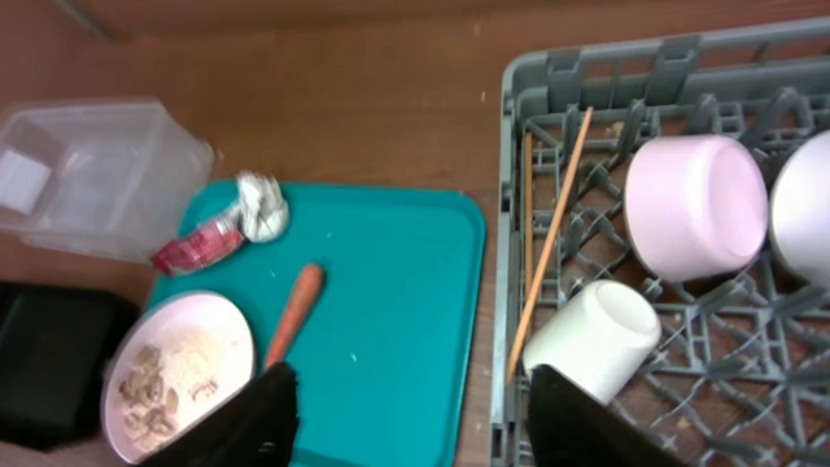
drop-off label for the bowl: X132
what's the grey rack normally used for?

drying washed dishes

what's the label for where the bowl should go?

the bowl should go to X132.

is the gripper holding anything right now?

no, nothing that can be seen

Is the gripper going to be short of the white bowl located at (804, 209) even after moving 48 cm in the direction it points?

No

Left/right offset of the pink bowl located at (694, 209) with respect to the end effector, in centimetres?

Right 20 cm

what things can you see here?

dish rack, cups, chopsticks, teal tray, bowl, clear plastic container, crumpled wrapper

